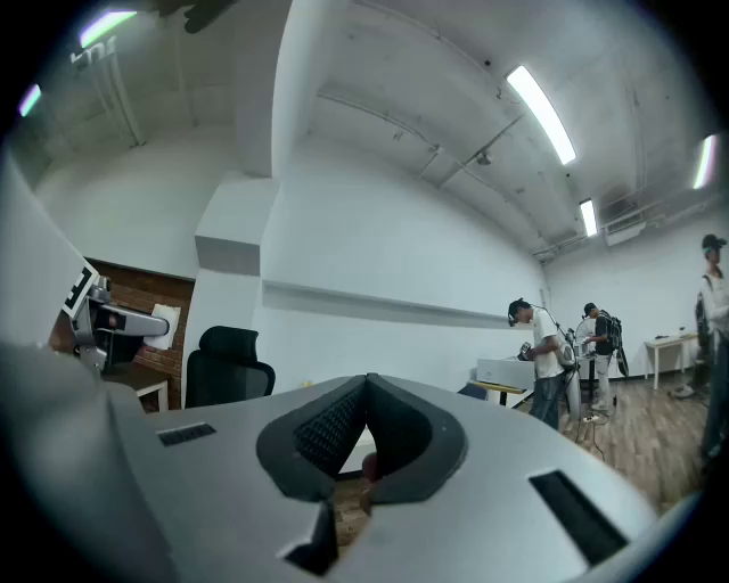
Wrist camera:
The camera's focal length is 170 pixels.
### Work out how far the point at (449, 313) is from the camera's viewpoint.
1.7 m.

### What's the depth of the box at (501, 370) in this frame?
1.3 m.

### From where this photo was taken, how far away is the point at (308, 224)?
1.1 m.

### Where along the depth axis is the point at (362, 347), counting from the camera?
1.3 m.

